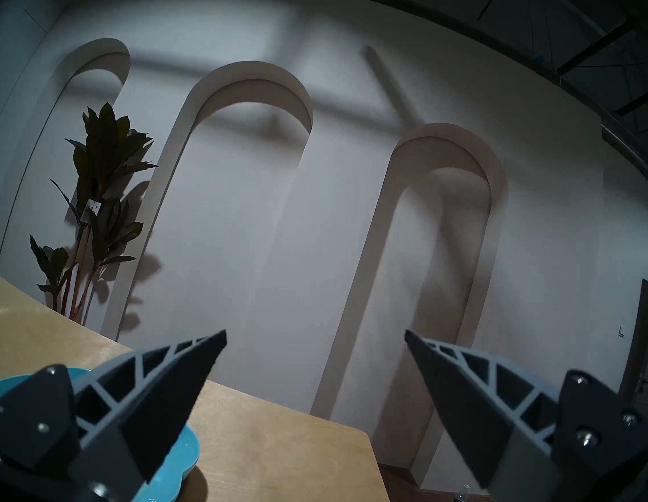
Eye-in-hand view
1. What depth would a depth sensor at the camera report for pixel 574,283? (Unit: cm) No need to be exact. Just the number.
165
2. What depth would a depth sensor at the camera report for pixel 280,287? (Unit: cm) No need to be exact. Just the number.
150
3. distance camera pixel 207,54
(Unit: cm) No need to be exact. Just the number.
162
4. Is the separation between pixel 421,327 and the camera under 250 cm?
Yes
